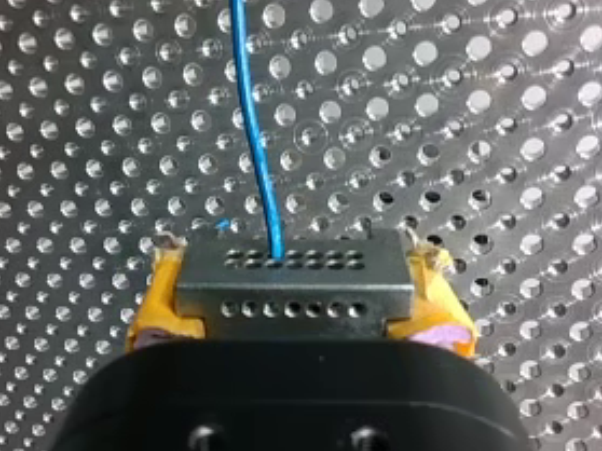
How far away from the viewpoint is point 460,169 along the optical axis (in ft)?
0.88

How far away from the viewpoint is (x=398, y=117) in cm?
26.7

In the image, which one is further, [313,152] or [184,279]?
[313,152]

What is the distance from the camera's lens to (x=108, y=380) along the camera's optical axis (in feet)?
0.28

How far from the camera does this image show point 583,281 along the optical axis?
0.891 feet

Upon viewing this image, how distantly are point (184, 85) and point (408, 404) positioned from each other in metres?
0.23

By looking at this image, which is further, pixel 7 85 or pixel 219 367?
pixel 7 85

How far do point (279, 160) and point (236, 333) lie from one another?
0.18m

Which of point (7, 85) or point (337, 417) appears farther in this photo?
point (7, 85)

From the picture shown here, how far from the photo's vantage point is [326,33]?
26.3 cm

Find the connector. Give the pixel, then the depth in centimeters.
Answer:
(296, 277), 11.7 centimeters

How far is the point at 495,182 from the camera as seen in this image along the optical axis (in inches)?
10.50

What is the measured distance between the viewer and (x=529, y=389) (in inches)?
11.63

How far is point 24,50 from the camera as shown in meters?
0.30

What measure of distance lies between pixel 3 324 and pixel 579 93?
0.32 meters

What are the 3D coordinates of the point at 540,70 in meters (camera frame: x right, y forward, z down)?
(0.090, 0.247, -0.059)

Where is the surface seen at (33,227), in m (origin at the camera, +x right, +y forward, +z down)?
(-0.140, 0.337, 0.001)

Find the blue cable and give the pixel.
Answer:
(249,98)

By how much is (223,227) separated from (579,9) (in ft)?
0.57
